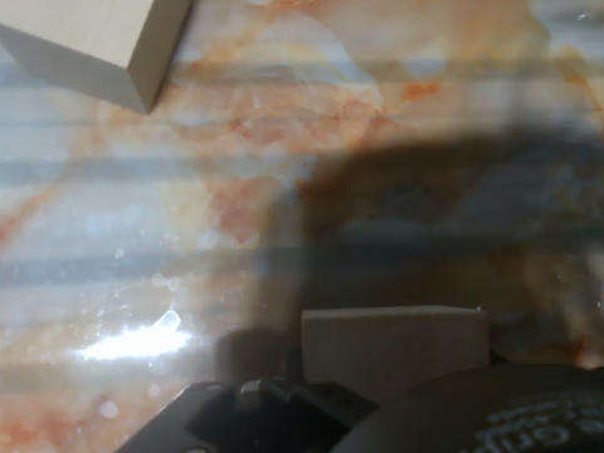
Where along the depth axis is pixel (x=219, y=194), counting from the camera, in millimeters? 266 millimeters
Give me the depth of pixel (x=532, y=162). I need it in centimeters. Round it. 29 centimeters
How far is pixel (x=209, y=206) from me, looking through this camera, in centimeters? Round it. 27 centimeters
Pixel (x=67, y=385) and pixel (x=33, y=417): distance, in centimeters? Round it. 2 centimeters
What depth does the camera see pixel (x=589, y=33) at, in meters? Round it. 0.30 meters
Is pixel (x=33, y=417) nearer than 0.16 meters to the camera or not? Nope
